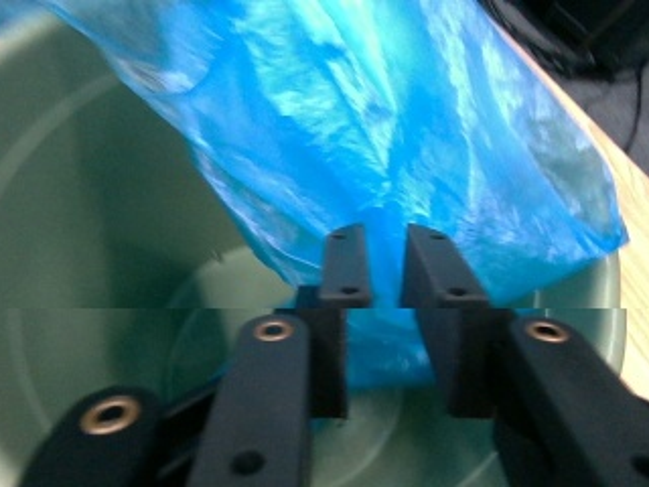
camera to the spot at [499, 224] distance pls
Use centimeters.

About 15.0cm.

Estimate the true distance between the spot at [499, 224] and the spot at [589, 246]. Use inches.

About 1.3in.

